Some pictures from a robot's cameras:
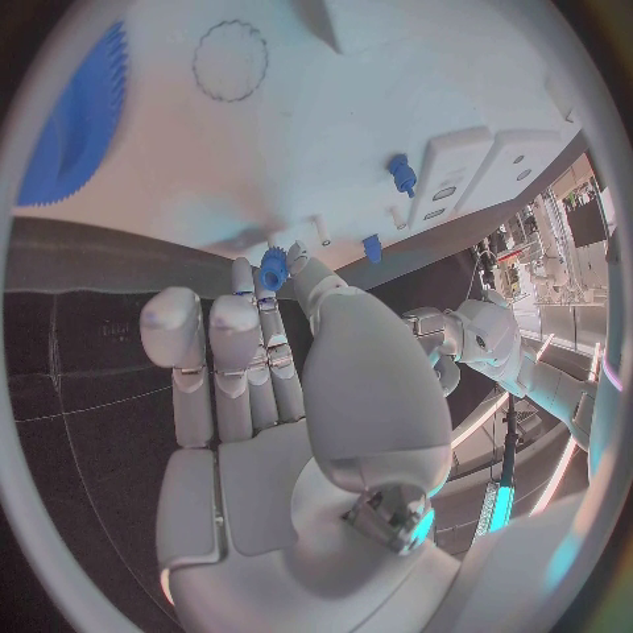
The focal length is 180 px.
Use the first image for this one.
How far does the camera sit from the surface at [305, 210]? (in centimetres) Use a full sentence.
Relative to the camera, the surface at [305, 210] sits at a depth of 12.4 centimetres.
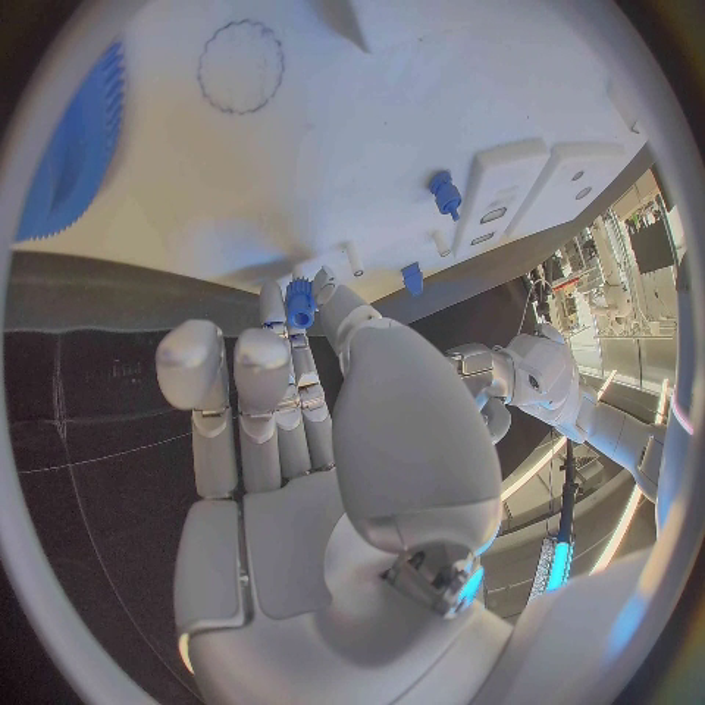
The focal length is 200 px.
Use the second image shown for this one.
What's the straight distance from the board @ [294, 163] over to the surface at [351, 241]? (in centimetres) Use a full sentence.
The actual distance between the board @ [294, 163] and the surface at [351, 241] is close to 7.1 centimetres.
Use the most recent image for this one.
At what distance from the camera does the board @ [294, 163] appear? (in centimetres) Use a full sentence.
The camera sees the board @ [294, 163] at a depth of 6.5 centimetres.
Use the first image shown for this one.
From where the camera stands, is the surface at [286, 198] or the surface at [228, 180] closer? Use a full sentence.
Looking at the surface at [286, 198] and the surface at [228, 180], what sits nearer the lens is the surface at [228, 180].
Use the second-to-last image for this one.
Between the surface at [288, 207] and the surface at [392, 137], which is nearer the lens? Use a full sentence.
In the depth comparison of the surface at [392, 137] and the surface at [288, 207], the closer one is the surface at [392, 137].
